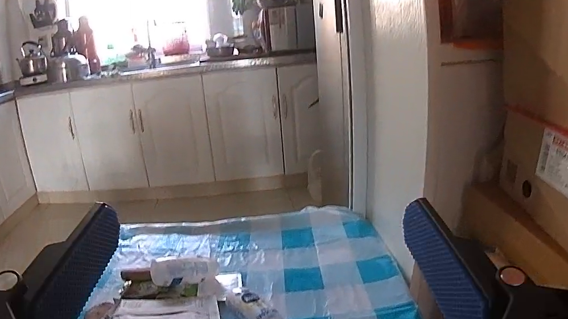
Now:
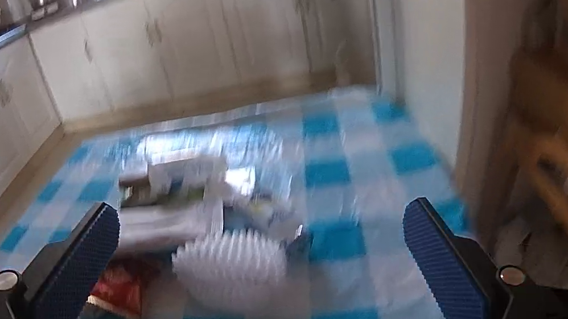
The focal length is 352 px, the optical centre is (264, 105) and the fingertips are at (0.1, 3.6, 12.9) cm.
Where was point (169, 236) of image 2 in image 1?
out of view
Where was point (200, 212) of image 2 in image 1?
[198, 307]
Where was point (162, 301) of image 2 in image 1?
out of view
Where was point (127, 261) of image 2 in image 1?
out of view
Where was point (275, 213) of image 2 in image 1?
[262, 312]
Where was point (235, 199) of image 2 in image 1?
[227, 297]
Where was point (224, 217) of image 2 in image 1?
[219, 312]
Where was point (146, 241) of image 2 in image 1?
out of view
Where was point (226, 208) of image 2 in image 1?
[220, 304]
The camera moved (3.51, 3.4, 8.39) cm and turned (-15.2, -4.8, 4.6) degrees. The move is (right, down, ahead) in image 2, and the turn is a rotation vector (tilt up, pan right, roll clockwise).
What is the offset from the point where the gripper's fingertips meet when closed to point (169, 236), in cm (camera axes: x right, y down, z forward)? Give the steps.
In image 1: out of view, so can't triangulate
Depth ≈ 32.9 cm
Right of the camera ≈ -9.6 cm
Down from the camera ≈ 13.2 cm
Offset = (right, down, depth) − fingertips = (-9.6, 13.2, 32.9) − (0.1, 3.6, 12.9) = (-9.7, 9.6, 20.0) cm
Would the fingertips close on that exact spot? no
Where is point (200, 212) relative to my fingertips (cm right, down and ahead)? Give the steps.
In image 1: (198, 307)
Lens distortion: too large to triangulate
Depth ≈ 35.6 cm
Right of the camera ≈ -6.8 cm
Down from the camera ≈ 11.3 cm
Offset = (right, down, depth) − fingertips = (-6.8, 11.3, 35.6) − (0.1, 3.6, 12.9) = (-6.9, 7.7, 22.7) cm
Would the fingertips close on that exact spot? no
